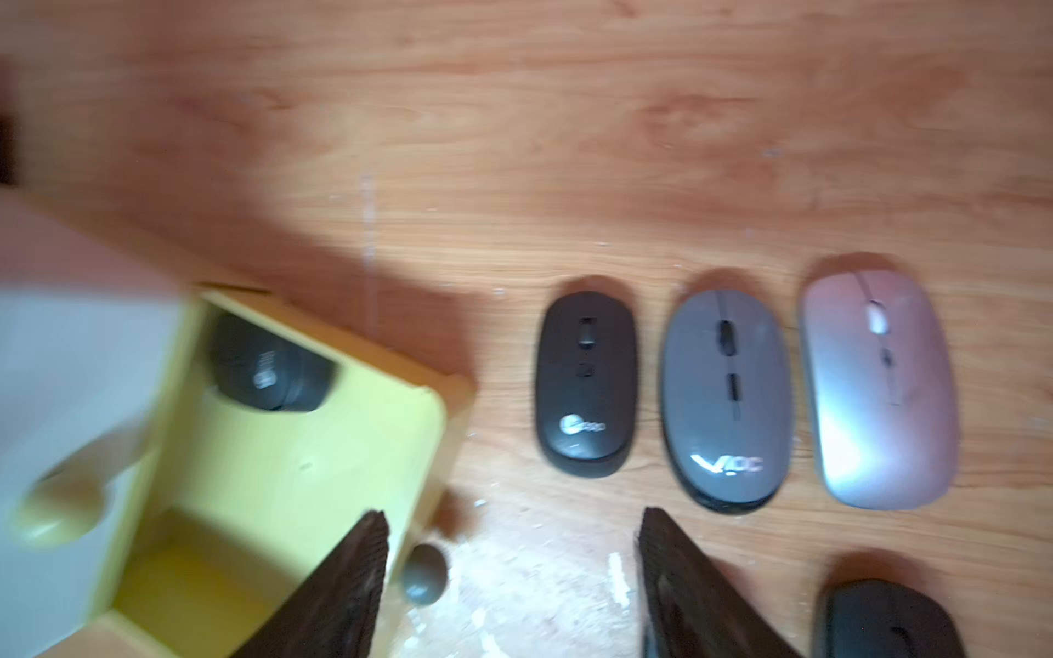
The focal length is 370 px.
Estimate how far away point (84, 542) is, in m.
0.194
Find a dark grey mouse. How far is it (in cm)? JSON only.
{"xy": [727, 399], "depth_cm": 18.3}
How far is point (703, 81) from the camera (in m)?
0.215
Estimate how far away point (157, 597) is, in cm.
23.6
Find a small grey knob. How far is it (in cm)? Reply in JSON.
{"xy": [424, 572], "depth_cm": 21.1}
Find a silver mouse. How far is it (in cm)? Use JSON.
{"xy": [881, 381], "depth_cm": 17.4}
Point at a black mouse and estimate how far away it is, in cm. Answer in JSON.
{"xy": [587, 381], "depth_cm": 19.9}
